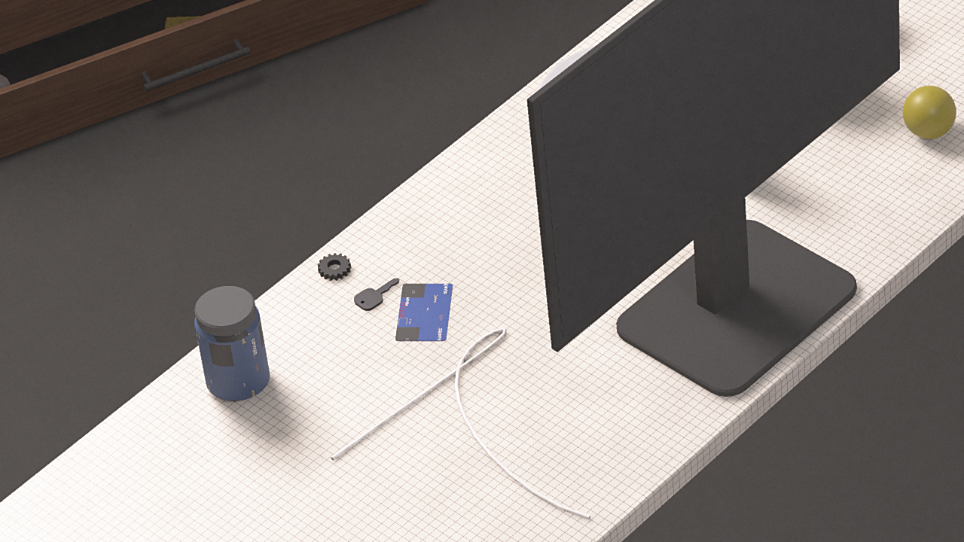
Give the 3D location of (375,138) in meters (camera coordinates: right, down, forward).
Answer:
(-0.155, -0.193, 5.616)

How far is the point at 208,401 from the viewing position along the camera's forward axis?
4.00 metres

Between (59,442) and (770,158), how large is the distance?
159.3 centimetres

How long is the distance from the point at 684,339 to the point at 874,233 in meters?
0.26

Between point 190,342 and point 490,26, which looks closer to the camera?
point 190,342

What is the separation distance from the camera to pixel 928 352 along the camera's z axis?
17.099 ft

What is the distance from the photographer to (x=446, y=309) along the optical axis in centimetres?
406.8

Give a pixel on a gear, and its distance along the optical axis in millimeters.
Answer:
(333, 261), 4130 millimeters

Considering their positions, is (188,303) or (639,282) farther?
(188,303)

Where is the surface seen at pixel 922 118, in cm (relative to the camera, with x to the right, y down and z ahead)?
(47.6, -16.5, 415.9)

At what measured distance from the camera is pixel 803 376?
13.092ft

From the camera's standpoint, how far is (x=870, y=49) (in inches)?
157.11

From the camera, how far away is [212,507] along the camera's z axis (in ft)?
12.77

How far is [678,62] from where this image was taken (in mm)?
3725

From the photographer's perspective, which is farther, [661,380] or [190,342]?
[190,342]

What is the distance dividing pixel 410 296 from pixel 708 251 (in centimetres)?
33.7

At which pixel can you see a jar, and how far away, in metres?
[231, 343], 3.931 metres

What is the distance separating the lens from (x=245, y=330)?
393.5cm

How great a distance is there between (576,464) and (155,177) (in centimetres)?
182.6
